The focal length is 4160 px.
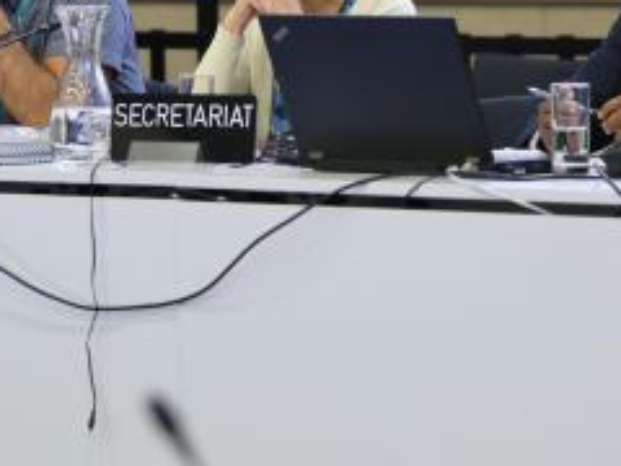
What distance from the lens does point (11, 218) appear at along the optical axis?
232 inches

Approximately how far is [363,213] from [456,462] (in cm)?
35

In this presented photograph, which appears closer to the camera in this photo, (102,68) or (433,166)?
(433,166)

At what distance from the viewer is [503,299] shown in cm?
541

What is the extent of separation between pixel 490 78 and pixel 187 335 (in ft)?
7.23

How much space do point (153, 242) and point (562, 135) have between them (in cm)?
58

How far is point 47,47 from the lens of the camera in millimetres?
7061

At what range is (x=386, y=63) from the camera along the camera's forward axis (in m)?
5.44

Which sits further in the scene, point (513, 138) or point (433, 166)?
point (513, 138)

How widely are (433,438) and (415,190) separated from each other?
0.33 metres

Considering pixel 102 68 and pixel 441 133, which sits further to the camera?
pixel 102 68

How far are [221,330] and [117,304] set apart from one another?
0.60 ft

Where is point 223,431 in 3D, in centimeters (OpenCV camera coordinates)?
(-12, 27, 568)

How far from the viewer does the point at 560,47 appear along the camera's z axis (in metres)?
11.9

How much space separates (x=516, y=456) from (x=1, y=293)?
0.90 metres

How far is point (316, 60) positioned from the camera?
217 inches

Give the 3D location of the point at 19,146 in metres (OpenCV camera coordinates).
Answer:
(-0.43, -0.13, 6.09)

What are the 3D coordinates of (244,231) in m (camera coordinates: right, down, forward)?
(-0.09, 0.00, 5.63)

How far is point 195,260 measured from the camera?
5709 millimetres

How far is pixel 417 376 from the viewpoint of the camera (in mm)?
5496

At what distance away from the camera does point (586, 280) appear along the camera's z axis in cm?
533
